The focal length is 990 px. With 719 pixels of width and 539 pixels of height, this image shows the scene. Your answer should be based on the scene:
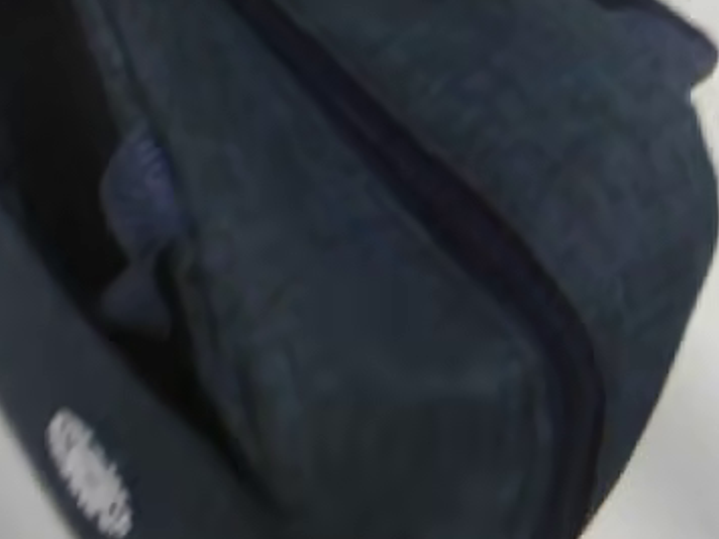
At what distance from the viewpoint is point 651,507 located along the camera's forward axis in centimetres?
29.1

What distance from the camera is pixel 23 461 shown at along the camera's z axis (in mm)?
270

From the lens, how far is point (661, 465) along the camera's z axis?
0.299 metres

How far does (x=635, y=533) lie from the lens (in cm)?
28.7

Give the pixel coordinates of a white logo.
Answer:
[85,471]

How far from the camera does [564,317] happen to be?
163 mm

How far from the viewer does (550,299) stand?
0.535 feet
